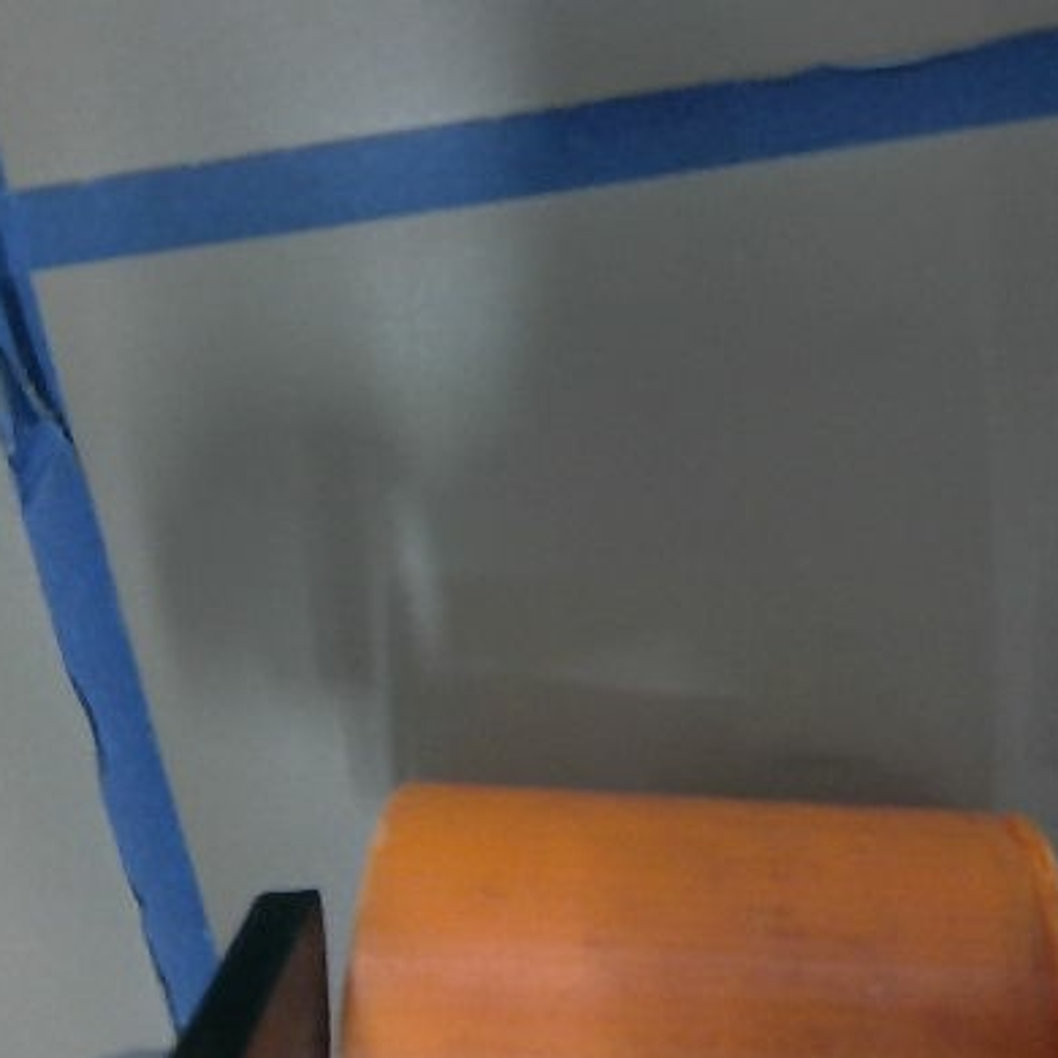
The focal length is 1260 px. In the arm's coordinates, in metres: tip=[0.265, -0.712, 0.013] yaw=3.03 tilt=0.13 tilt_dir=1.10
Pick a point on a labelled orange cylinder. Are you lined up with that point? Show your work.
Labelled orange cylinder: at (568, 950)
Where the gripper would land: (699, 911)
Error right in the picture ≈ -0.015 m
Error up in the picture ≈ 0.007 m (measured parallel to the ground, though from here the point appears below the landing spot)
Picture right, in the arm's axes = (cos(yaw), sin(yaw)) = (cos(3.03), sin(3.03)) = (-0.994, 0.111)
Picture up, in the arm's axes = (-sin(yaw), cos(yaw)) = (-0.111, -0.994)
Move = error right × picture right + error up × picture up = -0.015 × (-0.994, 0.111) + 0.007 × (-0.111, -0.994) = (0.014, -0.009) m
New position = tip + move = (0.265, -0.712) + (0.014, -0.009) = (0.279, -0.721) m
Distance to move = √(0.014² + (-0.009)²) = 0.017 m
Lined up (within 0.02 m)? 0.017 < 0.02, so yes
